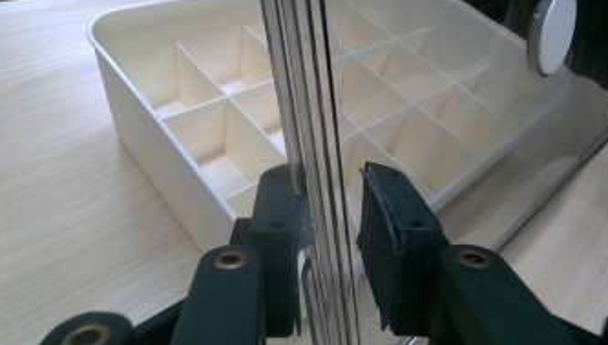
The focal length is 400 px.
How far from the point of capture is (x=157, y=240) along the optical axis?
226 mm

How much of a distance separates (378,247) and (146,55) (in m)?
0.227

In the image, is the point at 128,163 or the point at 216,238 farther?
the point at 128,163

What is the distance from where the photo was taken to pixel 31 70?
285mm

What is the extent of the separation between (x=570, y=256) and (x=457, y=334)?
0.287 meters

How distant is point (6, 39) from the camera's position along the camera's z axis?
0.299 meters

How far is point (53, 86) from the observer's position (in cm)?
28.0

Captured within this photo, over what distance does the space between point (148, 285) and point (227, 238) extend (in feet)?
0.214

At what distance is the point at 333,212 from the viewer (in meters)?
0.091

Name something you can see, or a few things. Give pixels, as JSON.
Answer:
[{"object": "clear lid", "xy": [307, 90]}]

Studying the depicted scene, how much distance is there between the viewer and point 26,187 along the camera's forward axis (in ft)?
0.745

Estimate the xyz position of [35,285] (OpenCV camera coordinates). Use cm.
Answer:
(-13.6, 5.7, 19.5)

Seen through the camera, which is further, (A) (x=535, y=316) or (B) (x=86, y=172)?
(B) (x=86, y=172)

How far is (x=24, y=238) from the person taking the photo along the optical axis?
0.208 metres

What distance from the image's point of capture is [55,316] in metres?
0.188

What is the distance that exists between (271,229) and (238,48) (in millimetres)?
257

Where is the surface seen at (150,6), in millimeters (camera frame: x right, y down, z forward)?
(-94, -102, 240)
